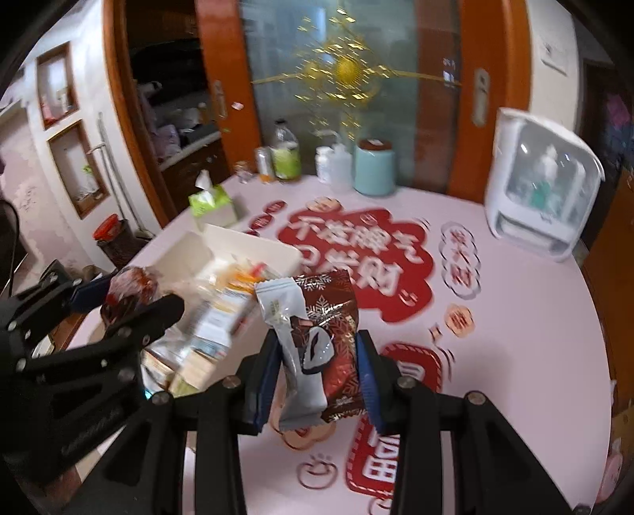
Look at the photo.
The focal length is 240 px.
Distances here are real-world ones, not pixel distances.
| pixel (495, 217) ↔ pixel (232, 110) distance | 74 centimeters |
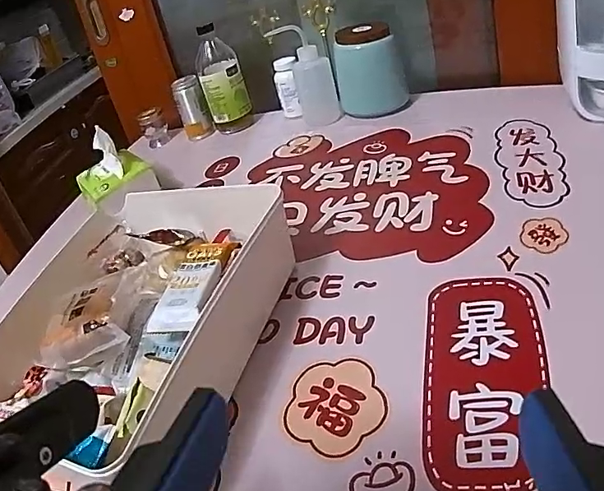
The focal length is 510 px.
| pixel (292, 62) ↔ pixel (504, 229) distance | 43 centimeters |
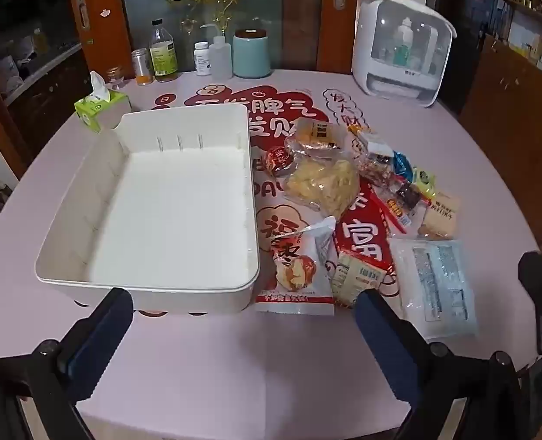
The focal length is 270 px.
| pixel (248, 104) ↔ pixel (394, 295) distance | 47 centimeters |
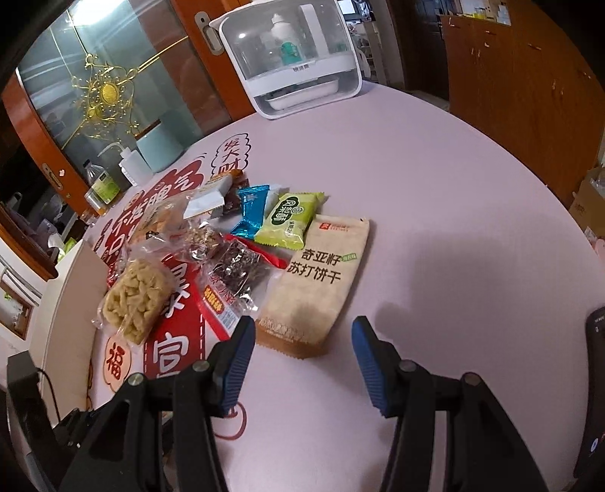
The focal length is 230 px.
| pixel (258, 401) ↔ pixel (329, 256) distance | 11 centimeters |
